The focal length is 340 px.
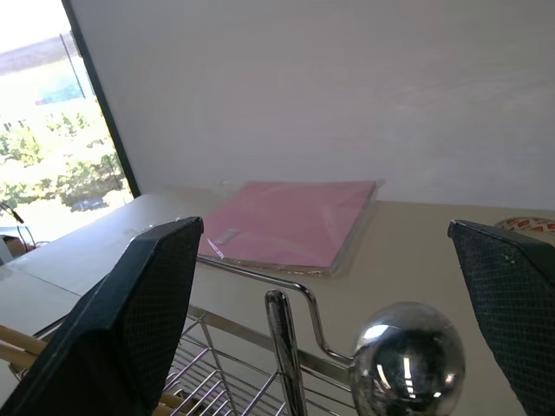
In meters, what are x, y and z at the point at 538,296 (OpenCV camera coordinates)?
(0.052, 0.017, 0.066)

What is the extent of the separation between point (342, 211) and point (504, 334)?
1.636 ft

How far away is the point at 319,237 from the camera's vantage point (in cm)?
51.5

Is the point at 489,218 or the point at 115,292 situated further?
the point at 489,218

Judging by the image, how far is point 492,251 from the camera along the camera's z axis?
3.17 inches

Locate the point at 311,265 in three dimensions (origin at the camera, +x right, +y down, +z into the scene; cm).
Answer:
(5.2, 7.7, 45.6)

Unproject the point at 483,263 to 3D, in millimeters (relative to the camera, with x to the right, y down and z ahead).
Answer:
(52, 14, 84)

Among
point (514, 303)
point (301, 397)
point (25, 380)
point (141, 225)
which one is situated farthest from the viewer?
point (141, 225)

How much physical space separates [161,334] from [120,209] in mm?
854

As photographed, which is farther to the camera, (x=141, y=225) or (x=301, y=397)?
(x=141, y=225)

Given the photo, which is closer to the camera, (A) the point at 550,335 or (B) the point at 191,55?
(A) the point at 550,335

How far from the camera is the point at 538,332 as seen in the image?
0.067m

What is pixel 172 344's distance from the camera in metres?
0.075

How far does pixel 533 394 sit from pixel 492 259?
0.092 feet

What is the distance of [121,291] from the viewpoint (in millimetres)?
61

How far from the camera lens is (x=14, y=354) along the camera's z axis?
0.183m

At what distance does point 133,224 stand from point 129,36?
1.696 ft

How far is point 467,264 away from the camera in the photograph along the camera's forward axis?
0.091m

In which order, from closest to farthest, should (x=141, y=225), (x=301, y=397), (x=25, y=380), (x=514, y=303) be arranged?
(x=25, y=380), (x=514, y=303), (x=301, y=397), (x=141, y=225)

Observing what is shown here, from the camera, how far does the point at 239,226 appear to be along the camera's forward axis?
1.974ft

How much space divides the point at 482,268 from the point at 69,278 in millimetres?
670

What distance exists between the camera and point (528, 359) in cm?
7.0
